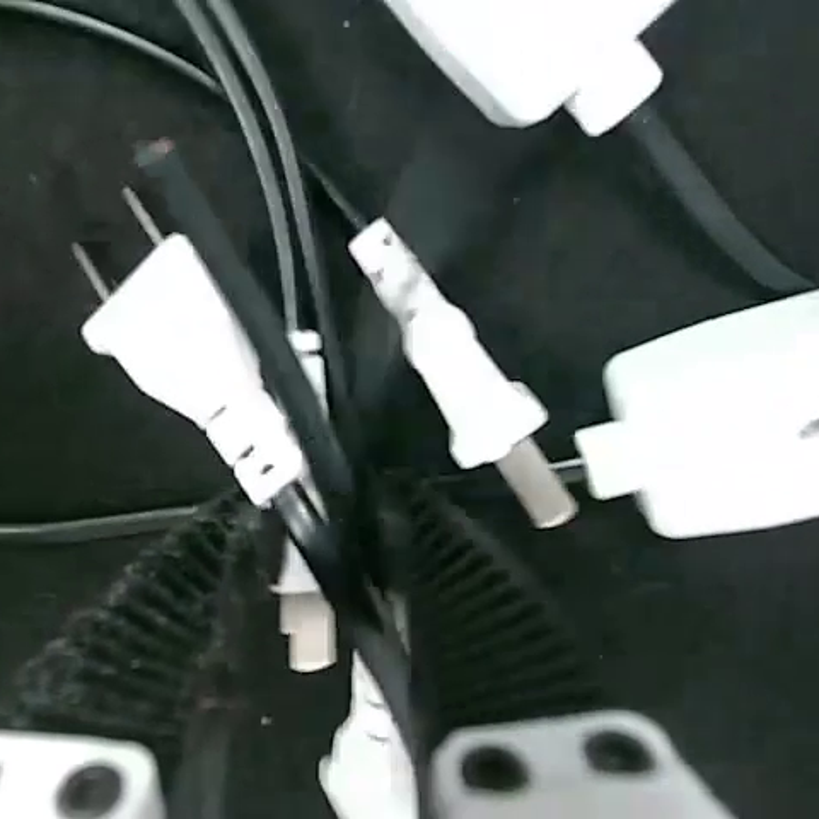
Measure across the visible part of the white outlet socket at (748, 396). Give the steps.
Physical span: about 3.4 cm
Endpoints: (729, 314), (778, 526)
Span in pixels = sqrt((778 - 729)^2 + (526 - 314)^2) = 218 px
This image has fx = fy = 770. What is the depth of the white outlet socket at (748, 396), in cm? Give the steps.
Depth = focal length * physical span / span in pixels = 770 * 3.4 / 218 = 12.0 cm
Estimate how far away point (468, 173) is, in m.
0.124
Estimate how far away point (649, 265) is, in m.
0.128
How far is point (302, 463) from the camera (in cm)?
11.6
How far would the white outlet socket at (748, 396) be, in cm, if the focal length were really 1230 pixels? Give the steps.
Depth = focal length * physical span / span in pixels = 1230 * 3.4 / 218 = 19.2 cm
